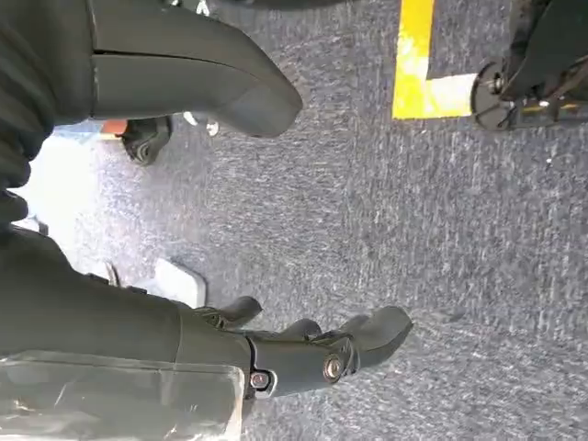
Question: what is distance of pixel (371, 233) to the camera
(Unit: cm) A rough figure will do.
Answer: 73 cm or so.

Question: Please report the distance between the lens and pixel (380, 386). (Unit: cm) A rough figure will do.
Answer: About 72 cm from the camera.

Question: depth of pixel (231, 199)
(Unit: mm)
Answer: Maybe 1054 mm.

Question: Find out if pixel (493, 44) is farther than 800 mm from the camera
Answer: no

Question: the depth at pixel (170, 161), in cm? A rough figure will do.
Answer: Somewhere near 130 cm.

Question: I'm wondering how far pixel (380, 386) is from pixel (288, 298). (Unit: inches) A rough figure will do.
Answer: It's about 11 in.

